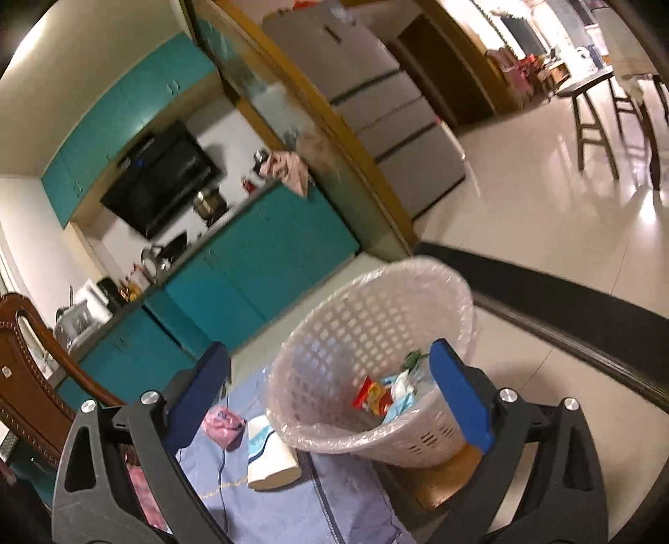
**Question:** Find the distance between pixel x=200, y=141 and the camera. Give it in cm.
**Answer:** About 182.0 cm

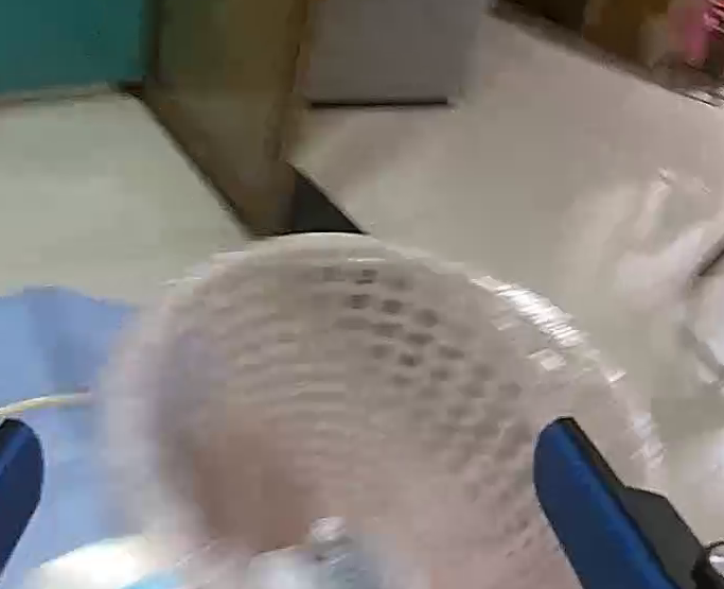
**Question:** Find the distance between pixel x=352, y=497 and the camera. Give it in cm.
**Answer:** About 48.8 cm

